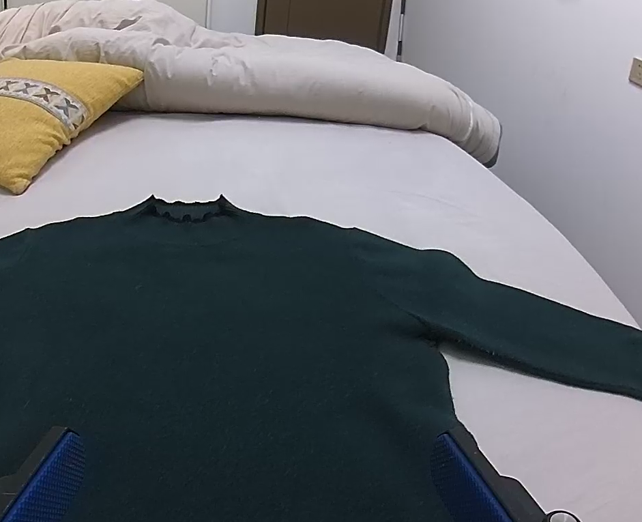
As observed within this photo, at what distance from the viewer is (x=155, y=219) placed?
1.521 ft

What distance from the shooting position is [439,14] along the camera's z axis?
79.48 inches

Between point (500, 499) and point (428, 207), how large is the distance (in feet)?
1.790

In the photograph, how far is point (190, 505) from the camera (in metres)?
0.210

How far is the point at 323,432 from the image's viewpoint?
0.892 feet

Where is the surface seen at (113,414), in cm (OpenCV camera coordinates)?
(-14.1, 10.3, 25.3)

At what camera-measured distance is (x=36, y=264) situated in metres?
0.369

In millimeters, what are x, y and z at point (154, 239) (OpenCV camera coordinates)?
(-175, -26, 431)

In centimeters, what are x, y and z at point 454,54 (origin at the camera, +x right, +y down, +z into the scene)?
(70.4, -107.6, 194.9)

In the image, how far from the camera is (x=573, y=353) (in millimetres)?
384

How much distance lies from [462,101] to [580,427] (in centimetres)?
73.1

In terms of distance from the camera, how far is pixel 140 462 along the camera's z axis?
0.228 m

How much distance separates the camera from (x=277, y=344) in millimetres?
333

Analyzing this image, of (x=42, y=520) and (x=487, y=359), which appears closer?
(x=42, y=520)

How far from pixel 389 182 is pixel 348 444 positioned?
0.456 meters

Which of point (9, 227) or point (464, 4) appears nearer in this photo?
point (9, 227)

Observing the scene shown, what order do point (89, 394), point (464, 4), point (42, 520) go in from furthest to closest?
point (464, 4)
point (89, 394)
point (42, 520)

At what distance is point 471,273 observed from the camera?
1.496 ft

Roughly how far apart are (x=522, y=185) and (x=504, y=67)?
0.536m

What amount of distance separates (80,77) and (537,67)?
157.1cm

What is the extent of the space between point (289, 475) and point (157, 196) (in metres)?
0.407

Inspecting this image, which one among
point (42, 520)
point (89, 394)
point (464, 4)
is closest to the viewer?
point (42, 520)

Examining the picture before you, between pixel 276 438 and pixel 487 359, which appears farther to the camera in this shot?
pixel 487 359
